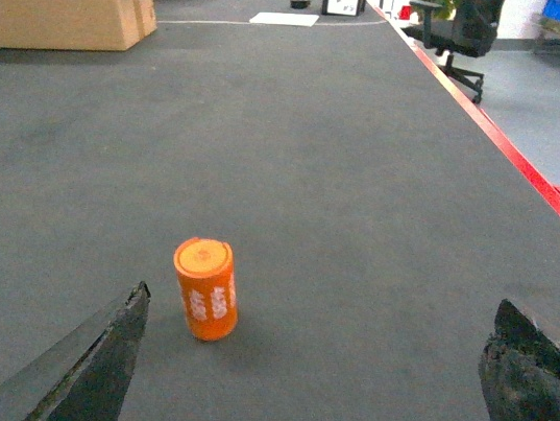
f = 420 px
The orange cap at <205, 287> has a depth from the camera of 32.0 centimetres.
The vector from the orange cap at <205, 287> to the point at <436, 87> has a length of 77.9 centimetres.
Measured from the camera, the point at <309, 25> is 133.2 centimetres away.
